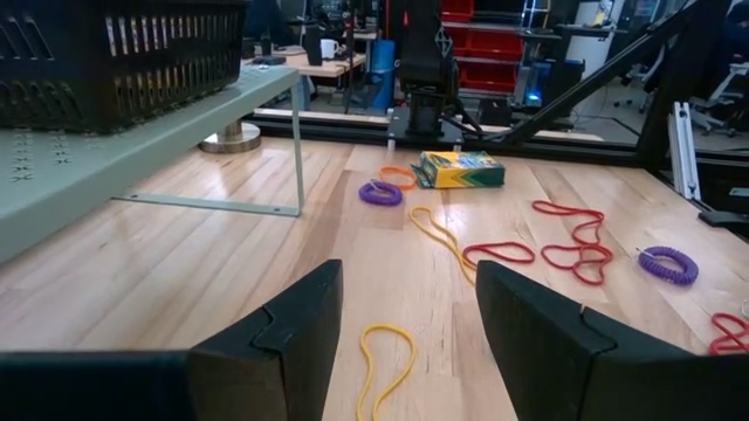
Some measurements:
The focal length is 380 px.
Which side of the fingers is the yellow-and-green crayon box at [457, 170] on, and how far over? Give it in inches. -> 3.6 inches right.
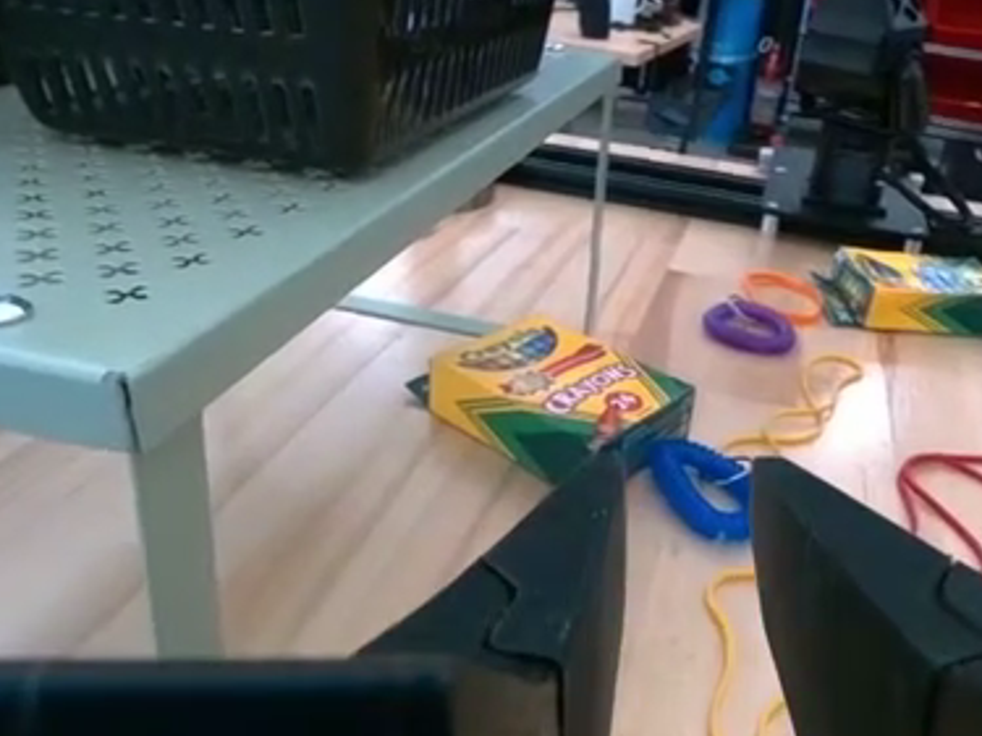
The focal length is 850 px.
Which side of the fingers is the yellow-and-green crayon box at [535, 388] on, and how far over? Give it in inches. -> 1.7 inches left.
